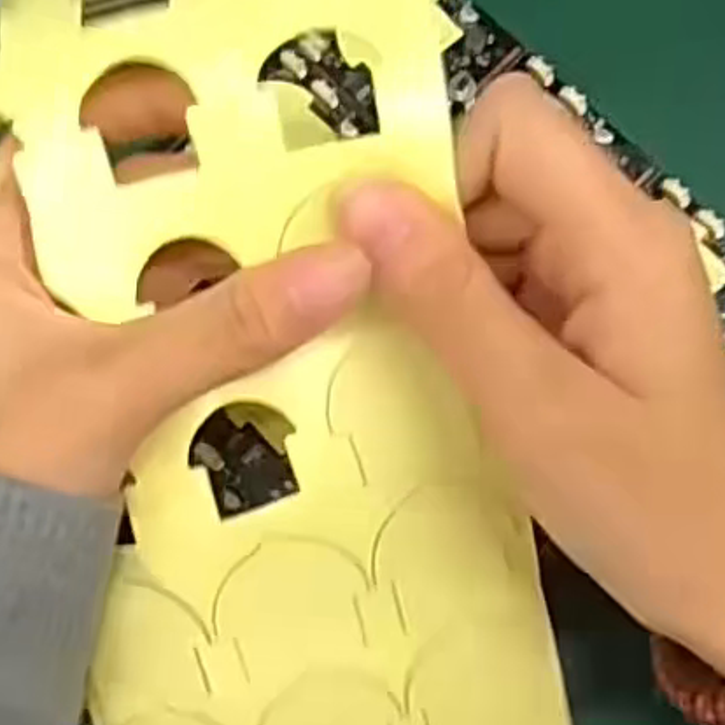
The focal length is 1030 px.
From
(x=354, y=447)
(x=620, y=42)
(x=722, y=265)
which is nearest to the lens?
(x=354, y=447)

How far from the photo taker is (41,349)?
0.186 m

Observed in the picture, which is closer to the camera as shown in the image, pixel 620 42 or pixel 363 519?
pixel 363 519

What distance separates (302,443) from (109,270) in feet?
0.173

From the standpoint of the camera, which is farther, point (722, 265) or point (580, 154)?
point (722, 265)

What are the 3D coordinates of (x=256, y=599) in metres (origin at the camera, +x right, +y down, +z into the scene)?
(-0.022, 0.050, 0.213)

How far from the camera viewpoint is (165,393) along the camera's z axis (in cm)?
18.9

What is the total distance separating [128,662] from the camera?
0.217 m

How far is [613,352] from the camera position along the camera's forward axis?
186 millimetres

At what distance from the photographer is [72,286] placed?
0.198m

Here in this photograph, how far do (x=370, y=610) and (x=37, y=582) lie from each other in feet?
0.242

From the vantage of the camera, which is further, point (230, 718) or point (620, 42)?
point (620, 42)

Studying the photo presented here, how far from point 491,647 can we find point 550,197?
10.5 cm

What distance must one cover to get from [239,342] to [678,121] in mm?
241

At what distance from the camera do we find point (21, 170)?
194 mm

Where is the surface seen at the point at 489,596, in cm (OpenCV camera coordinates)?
(2.8, 5.2, 23.0)

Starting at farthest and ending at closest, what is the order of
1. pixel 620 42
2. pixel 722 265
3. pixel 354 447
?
pixel 620 42
pixel 722 265
pixel 354 447

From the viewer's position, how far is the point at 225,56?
19.2 cm

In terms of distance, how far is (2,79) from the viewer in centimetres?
19.6

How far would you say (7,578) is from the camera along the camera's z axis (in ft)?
0.582

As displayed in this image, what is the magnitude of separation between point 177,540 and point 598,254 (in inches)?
3.86

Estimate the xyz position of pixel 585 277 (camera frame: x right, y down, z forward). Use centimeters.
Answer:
(3.9, -1.5, 18.7)

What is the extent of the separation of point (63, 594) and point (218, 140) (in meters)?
0.090
